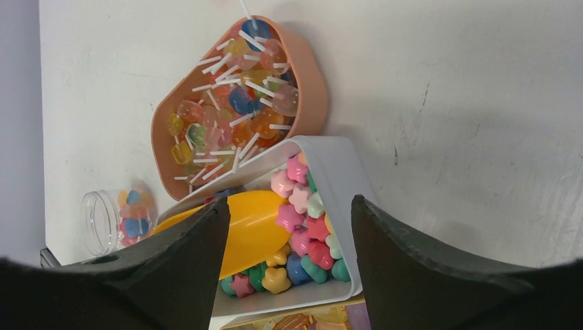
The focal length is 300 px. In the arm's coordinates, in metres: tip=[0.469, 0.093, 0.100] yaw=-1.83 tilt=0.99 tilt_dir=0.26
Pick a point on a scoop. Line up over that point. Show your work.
Scoop: pixel (258, 237)
Where the gripper would land: (325, 194)
Error right in the image ≈ -0.067 m
Error up in the image ≈ -0.041 m
Image right, in the arm's axes = (cos(yaw), sin(yaw)) = (cos(-1.83), sin(-1.83)) = (-0.256, -0.967)
Image up, in the arm's axes = (-sin(yaw), cos(yaw)) = (0.967, -0.256)
Move = error right × image right + error up × image up = -0.067 × (-0.256, -0.967) + (-0.041) × (0.967, -0.256) = (-0.022, 0.075) m
New position = tip + move = (0.469, 0.093) + (-0.022, 0.075) = (0.447, 0.168) m
Length of the move = √((-0.022)² + 0.075²) = 0.078 m
Lined up to begin with (within 0.02 m)? 0.078 ≥ 0.02, so no
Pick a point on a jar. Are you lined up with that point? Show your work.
Jar: pixel (118, 218)
Where the gripper would land: (325, 194)
Error right in the image ≈ -0.295 m
Error up in the image ≈ -0.058 m
Image right, in the arm's axes = (cos(yaw), sin(yaw)) = (cos(-1.83), sin(-1.83)) = (-0.256, -0.967)
Image up, in the arm's axes = (-sin(yaw), cos(yaw)) = (0.967, -0.256)
Move = error right × image right + error up × image up = -0.295 × (-0.256, -0.967) + (-0.058) × (0.967, -0.256) = (0.019, 0.300) m
New position = tip + move = (0.469, 0.093) + (0.019, 0.300) = (0.488, 0.393) m
Length of the move = √(0.019² + 0.300²) = 0.301 m
Lined up (within 0.02 m)? 0.301 ≥ 0.02, so no
